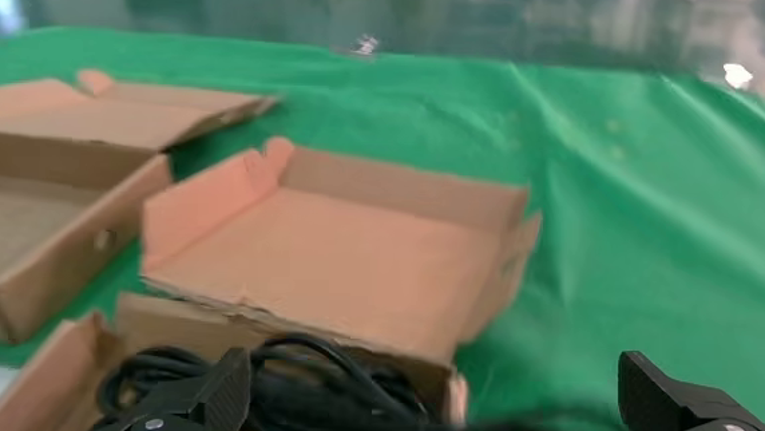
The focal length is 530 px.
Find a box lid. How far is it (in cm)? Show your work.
Pixel: (385, 256)
Endpoints: (145, 206), (520, 282)
Apparent size = sqrt((520 - 145)^2 + (282 - 206)^2) = 383 px
True size: about 27.1 cm
Depth = focal length * true size / apparent size = 530 * 27.1 / 383 = 37.5 cm
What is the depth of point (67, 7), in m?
3.490
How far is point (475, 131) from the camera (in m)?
0.589
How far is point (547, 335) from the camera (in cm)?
35.9
